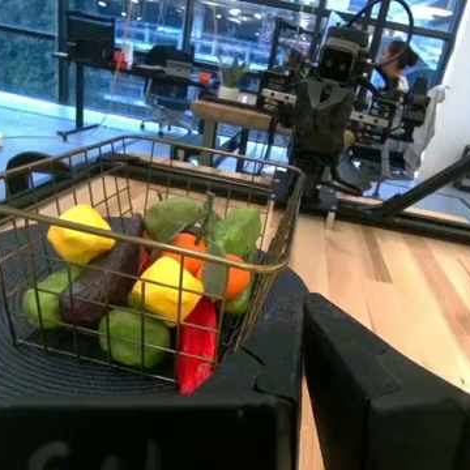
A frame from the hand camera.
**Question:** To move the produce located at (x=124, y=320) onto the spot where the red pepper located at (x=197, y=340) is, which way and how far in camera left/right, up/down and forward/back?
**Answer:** right 5.4 centimeters; down 1.6 centimeters; forward 0.5 centimeters

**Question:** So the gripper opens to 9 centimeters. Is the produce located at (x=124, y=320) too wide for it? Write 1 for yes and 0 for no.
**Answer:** 0

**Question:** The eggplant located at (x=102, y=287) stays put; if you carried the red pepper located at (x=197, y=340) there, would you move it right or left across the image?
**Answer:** left

